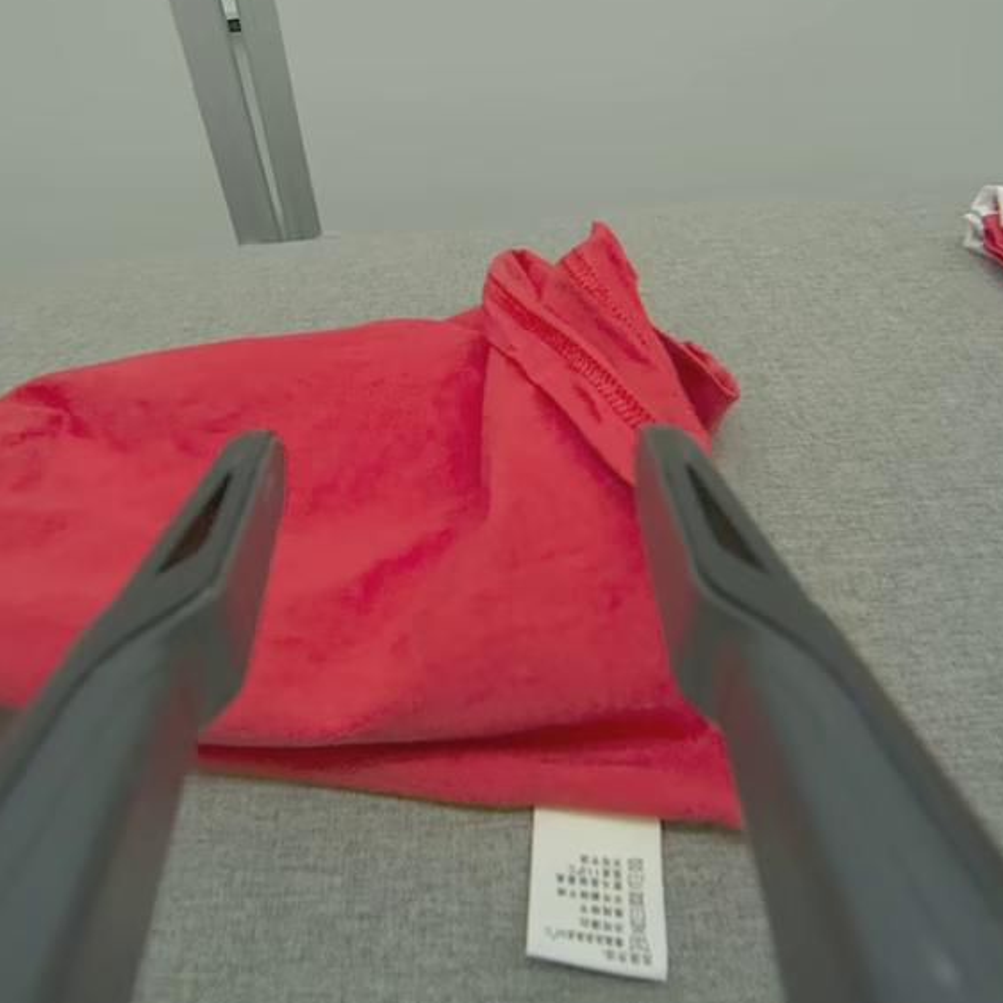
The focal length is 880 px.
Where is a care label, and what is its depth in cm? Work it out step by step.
Position in the image: (596, 853)
Opposite edges: (530, 890), (662, 898)
Size in the image = sqrt((662 - 530)**2 + (898 - 890)**2) = 132 px
Physical size ~ 2.5 cm
Distance from the camera = focal length * physical size / size in the image = 880 * 2.5 / 132 = 16.7 cm
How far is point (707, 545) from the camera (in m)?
0.086
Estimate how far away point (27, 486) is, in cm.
24.4
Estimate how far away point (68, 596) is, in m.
0.205
